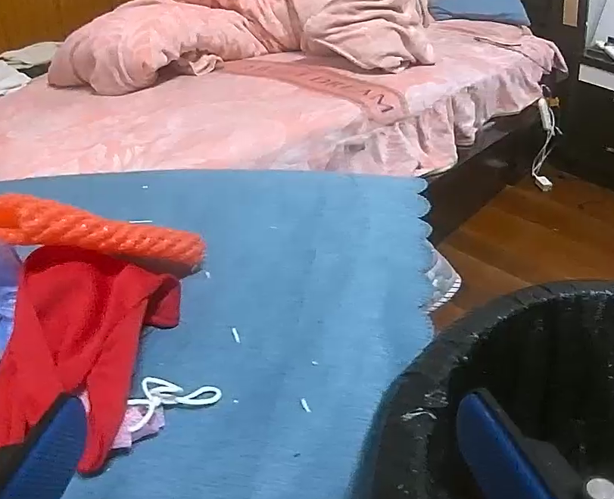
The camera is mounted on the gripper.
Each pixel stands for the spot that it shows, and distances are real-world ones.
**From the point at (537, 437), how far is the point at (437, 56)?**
~115.4 cm

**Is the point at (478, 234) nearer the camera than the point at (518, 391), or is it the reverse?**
the point at (518, 391)

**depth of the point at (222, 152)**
~66.0 cm

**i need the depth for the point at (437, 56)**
~118.6 cm

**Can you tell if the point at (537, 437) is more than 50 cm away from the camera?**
no

